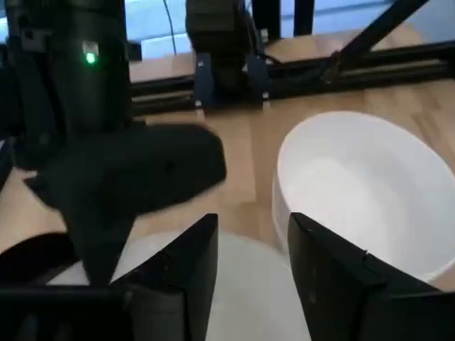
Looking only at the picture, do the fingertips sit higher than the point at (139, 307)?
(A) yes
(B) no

A

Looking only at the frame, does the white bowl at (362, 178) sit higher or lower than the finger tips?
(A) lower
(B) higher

B

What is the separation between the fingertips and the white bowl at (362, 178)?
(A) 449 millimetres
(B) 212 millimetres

B

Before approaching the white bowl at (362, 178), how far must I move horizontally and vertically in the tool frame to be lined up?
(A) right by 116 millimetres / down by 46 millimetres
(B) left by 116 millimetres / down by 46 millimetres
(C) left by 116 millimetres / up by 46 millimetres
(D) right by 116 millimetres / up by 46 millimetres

A

